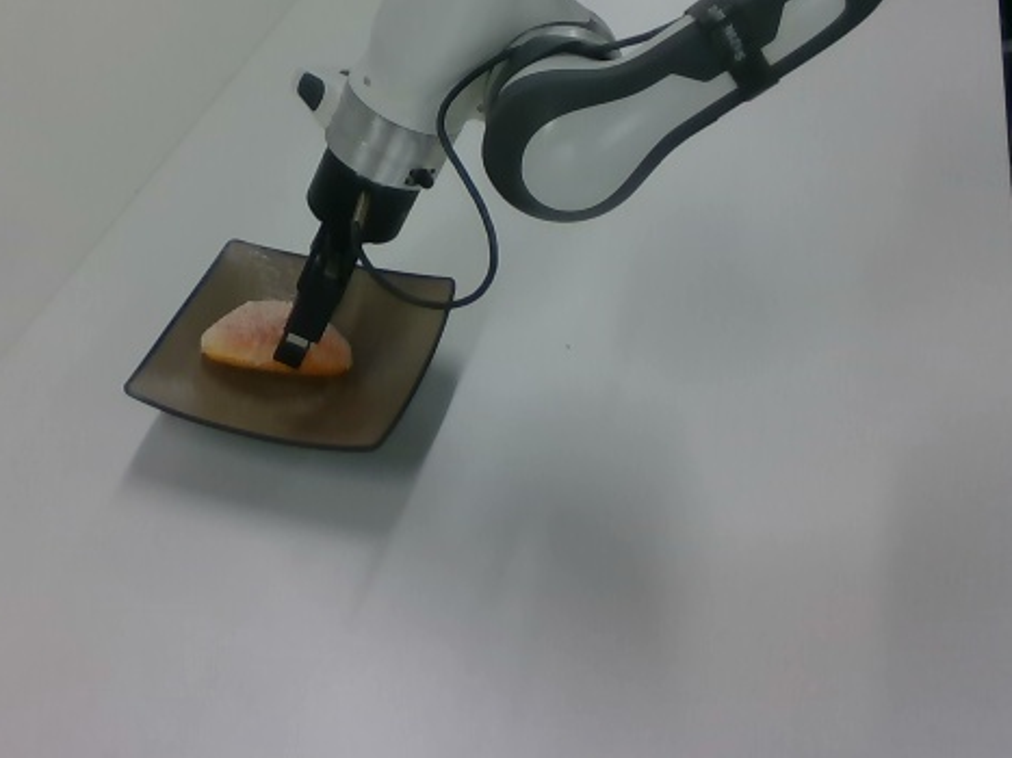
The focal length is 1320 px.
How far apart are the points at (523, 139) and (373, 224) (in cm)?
16.9
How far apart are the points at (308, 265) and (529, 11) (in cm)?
24.6
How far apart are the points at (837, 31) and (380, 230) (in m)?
0.328
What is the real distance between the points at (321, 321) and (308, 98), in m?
0.160
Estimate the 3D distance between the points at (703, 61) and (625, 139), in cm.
6.3
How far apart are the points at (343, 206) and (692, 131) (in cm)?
24.9
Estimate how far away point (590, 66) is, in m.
0.802
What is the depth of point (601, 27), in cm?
87.5
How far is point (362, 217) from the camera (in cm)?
92.6
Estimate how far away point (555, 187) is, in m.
0.795
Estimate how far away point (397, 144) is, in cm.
88.4
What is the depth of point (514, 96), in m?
0.808
